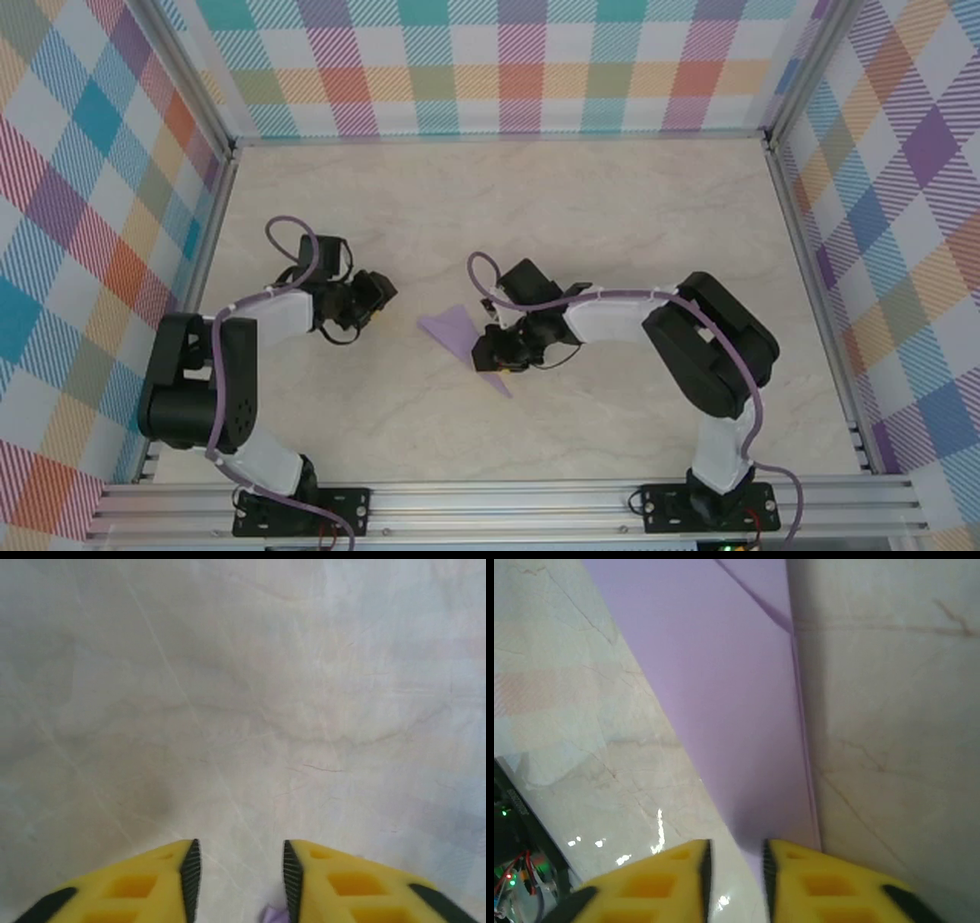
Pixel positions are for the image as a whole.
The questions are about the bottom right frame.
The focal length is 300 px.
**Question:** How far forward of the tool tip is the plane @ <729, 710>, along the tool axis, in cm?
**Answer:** 1.4 centimeters

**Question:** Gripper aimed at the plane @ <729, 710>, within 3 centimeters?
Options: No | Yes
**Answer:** No

